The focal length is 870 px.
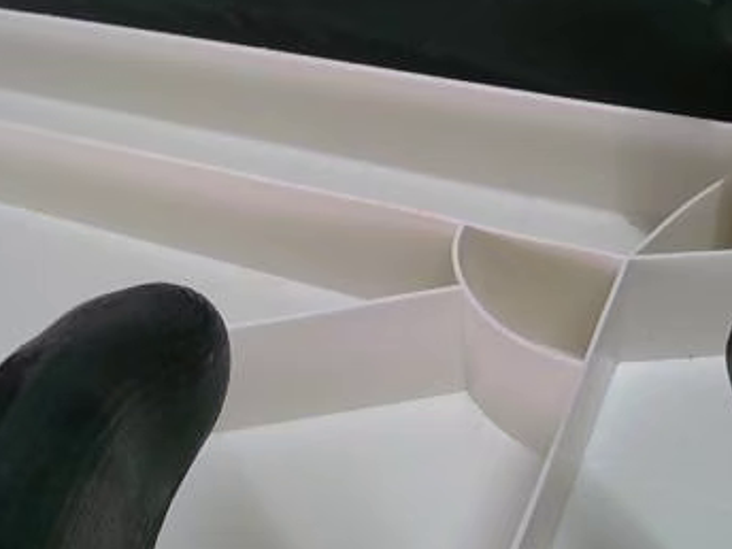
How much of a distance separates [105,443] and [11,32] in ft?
0.803

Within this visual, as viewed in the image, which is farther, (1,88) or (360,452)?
(1,88)

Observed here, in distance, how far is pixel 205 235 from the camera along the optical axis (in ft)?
0.750

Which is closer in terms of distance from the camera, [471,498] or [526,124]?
[471,498]

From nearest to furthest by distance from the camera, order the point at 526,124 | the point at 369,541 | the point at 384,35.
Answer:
the point at 369,541, the point at 526,124, the point at 384,35

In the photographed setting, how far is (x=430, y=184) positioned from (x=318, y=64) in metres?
0.047

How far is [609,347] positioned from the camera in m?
0.175

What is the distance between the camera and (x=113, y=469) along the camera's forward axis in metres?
0.073

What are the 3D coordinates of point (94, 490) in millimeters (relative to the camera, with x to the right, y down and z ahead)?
(-22, 17, 70)

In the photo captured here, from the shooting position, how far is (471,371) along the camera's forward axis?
17.9cm

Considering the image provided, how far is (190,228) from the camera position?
0.231 m

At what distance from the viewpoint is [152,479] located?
81mm

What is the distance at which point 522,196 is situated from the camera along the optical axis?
0.776 feet

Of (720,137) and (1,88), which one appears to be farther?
(1,88)

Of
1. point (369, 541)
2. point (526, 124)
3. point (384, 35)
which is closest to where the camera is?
point (369, 541)

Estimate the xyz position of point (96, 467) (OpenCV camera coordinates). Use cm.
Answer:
(-2.2, 1.6, 7.1)

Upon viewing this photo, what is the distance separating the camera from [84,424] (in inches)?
2.83

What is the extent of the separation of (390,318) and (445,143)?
0.258 ft

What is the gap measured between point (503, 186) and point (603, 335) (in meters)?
0.077

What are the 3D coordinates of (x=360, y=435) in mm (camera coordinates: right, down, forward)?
(-1, 34, 182)

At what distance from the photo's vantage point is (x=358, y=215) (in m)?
0.205

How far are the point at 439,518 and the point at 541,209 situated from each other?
0.099m

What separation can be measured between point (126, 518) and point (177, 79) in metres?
0.210
